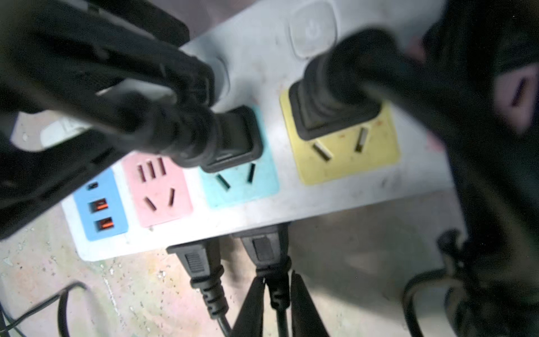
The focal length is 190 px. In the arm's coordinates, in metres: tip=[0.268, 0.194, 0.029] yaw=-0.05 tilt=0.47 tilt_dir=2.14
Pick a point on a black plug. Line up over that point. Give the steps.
Black plug: pixel (233, 137)
Spot straight below the gripper: (272, 281)
Offset right in the picture ≈ -0.008 m
Offset up in the picture ≈ 0.065 m
Picture right, in the arm's axes = (cos(yaw), sin(yaw)) = (cos(-0.05), sin(-0.05)) = (0.999, -0.050)
Picture up, in the arm's axes = (-sin(yaw), cos(yaw)) = (0.050, 0.999)
Move = offset right × picture right + offset up × picture up = -0.008 × (0.999, -0.050) + 0.065 × (0.050, 0.999) = (-0.005, 0.065) m
New position = tip + move = (0.268, 0.194) + (-0.005, 0.065) = (0.263, 0.259) m
Distance to move = √((-0.005)² + 0.065²) = 0.065 m
Lined up already (within 0.02 m)? 0.065 ≥ 0.02, so no
